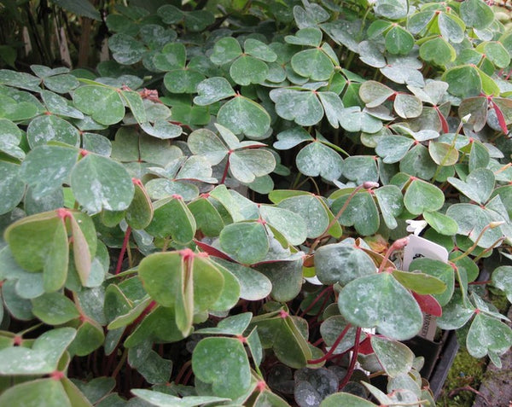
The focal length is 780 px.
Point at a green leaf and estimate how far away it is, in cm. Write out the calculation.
Position in the image: (381, 306)
Edges: (342, 289), (421, 323)
Size in the image = sqrt((421 - 342)^2 + (323 - 289)^2) = 86 px
True size ≈ 6.1 cm
Distance from the camera = focal length * true size / size in the image = 780 * 6.1 / 86 = 55.3 cm
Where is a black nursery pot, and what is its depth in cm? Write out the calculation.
Position in the image: (435, 358)
Edges: (436, 398), (443, 333)
Size in the image = sqrt((443 - 436)^2 + (398 - 333)^2) = 65 px
True size ≈ 6.7 cm
Distance from the camera = focal length * true size / size in the image = 780 * 6.7 / 65 = 80.4 cm
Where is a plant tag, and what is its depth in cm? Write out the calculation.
Position in the image: (428, 252)
Edges: (421, 237), (429, 340)
Size in the image = sqrt((429 - 421)^2 + (340 - 237)^2) = 103 px
True size ≈ 9.0 cm
Distance from the camera = focal length * true size / size in the image = 780 * 9.0 / 103 = 68.2 cm
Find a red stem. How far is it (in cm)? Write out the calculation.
Position in the image: (352, 360)
Edges: (340, 389), (360, 328)
Size in the image = sqrt((360 - 340)^2 + (389 - 328)^2) = 64 px
True size ≈ 5.0 cm
Distance from the camera = focal length * true size / size in the image = 780 * 5.0 / 64 = 60.9 cm
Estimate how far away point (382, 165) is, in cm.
80.9
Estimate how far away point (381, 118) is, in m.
0.84
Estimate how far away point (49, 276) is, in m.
0.51
